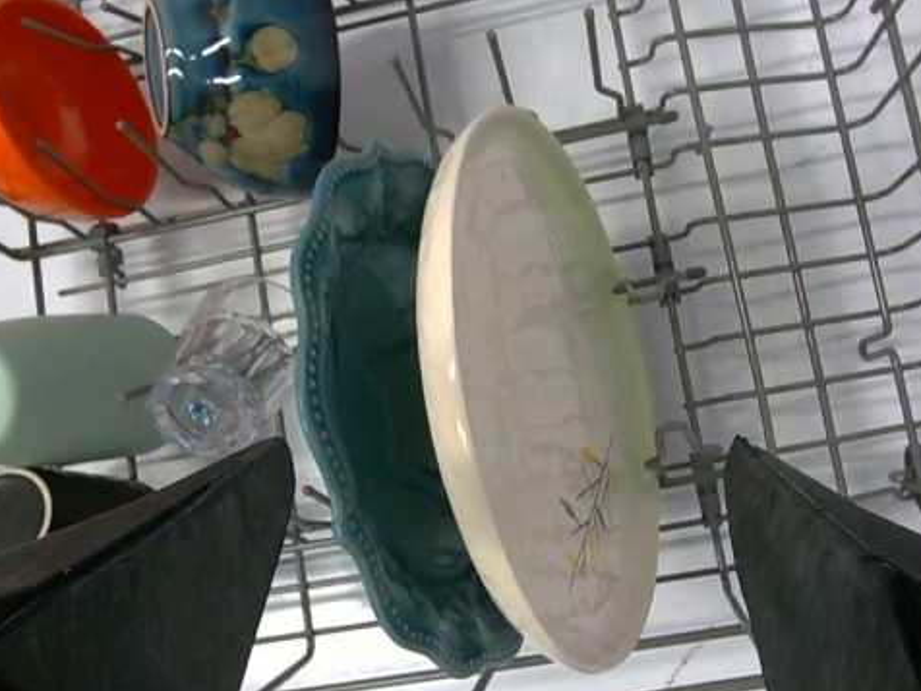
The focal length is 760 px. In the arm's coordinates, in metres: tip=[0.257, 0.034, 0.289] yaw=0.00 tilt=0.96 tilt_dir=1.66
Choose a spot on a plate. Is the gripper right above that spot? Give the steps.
Plate: pixel (536, 388)
Where the gripper would land: (563, 444)
Gap right in the picture ≈ -0.009 m
Gap up in the picture ≈ 0.019 m
Picture right, in the arm's axes = (cos(yaw), sin(yaw)) = (cos(0.00), sin(0.00)) = (1.000, 0.000)
Picture up, in the arm's axes = (-sin(yaw), cos(yaw)) = (0.000, 1.000)
Move = gap right · picture right + gap up · picture up = -0.009 · (1.000, 0.000) + 0.019 · (0.000, 1.000) = (-0.009, 0.019) m
Goal = tip + move = (0.257, 0.034) + (-0.009, 0.019) = (0.248, 0.053) m
Distance to move = √((-0.009)² + 0.019²) = 0.021 m
Lined up (within 0.02 m)? 0.021 ≥ 0.02, so no
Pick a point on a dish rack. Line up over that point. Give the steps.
Dish rack: pixel (850, 219)
Where the gripper would land: (563, 444)
Gap right in the picture ≈ 0.140 m
Gap up in the picture ≈ 0.117 m
Picture right, in the arm's axes = (cos(yaw), sin(yaw)) = (cos(0.00), sin(0.00)) = (1.000, 0.000)
Picture up, in the arm's axes = (-sin(yaw), cos(yaw)) = (0.000, 1.000)
Move = gap right · picture right + gap up · picture up = 0.140 · (1.000, 0.000) + 0.117 · (0.000, 1.000) = (0.140, 0.117) m
Goal = tip + move = (0.257, 0.034) + (0.140, 0.117) = (0.397, 0.151) m
Distance to move = √(0.140² + 0.117²) = 0.182 m
Lined up already (within 0.02 m)? 0.182 ≥ 0.02, so no
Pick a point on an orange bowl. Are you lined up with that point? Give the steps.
Orange bowl: pixel (20, 88)
Where the gripper would land: (563, 444)
Gap right in the picture ≈ -0.259 m
Gap up in the picture ≈ 0.163 m
Picture right, in the arm's axes = (cos(yaw), sin(yaw)) = (cos(0.00), sin(0.00)) = (1.000, 0.000)
Picture up, in the arm's axes = (-sin(yaw), cos(yaw)) = (0.000, 1.000)
Move = gap right · picture right + gap up · picture up = -0.259 · (1.000, 0.000) + 0.163 · (0.000, 1.000) = (-0.259, 0.163) m
Goal = tip + move = (0.257, 0.034) + (-0.259, 0.163) = (-0.002, 0.197) m
Distance to move = √((-0.259)² + 0.163²) = 0.306 m
Lined up (within 0.02 m)? 0.306 ≥ 0.02, so no
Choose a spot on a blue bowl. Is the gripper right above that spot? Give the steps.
Blue bowl: pixel (355, 254)
Where the gripper would land: (563, 444)
Gap right in the picture ≈ -0.076 m
Gap up in the picture ≈ 0.068 m
Picture right, in the arm's axes = (cos(yaw), sin(yaw)) = (cos(0.00), sin(0.00)) = (1.000, 0.000)
Picture up, in the arm's axes = (-sin(yaw), cos(yaw)) = (0.000, 1.000)
Move = gap right · picture right + gap up · picture up = -0.076 · (1.000, 0.000) + 0.068 · (0.000, 1.000) = (-0.076, 0.068) m
Goal = tip + move = (0.257, 0.034) + (-0.076, 0.068) = (0.181, 0.102) m
Distance to move = √((-0.076)² + 0.068²) = 0.102 m
Lined up (within 0.02 m)? 0.102 ≥ 0.02, so no
